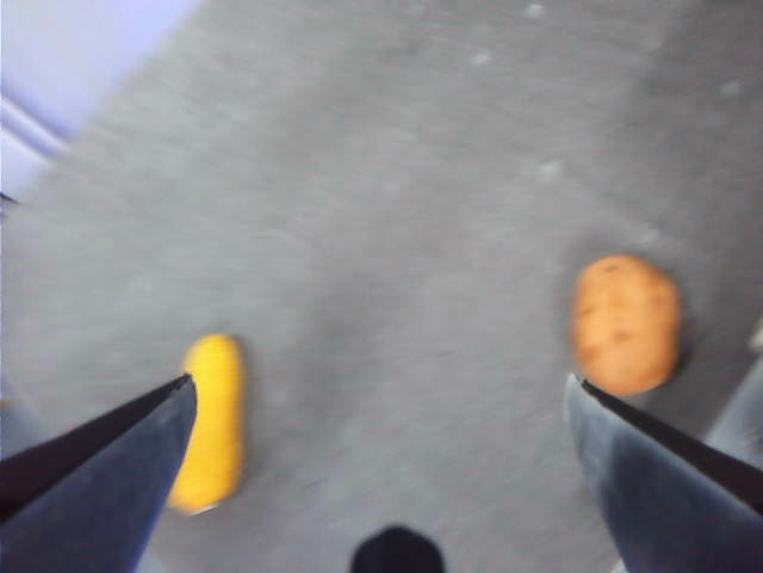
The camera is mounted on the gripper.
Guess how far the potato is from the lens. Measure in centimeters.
Approximately 33.2 centimeters
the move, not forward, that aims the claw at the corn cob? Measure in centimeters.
13.5 centimeters left, 17.2 centimeters down
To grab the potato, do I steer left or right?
Right
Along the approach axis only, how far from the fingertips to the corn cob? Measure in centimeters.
Approximately 22.9 centimeters
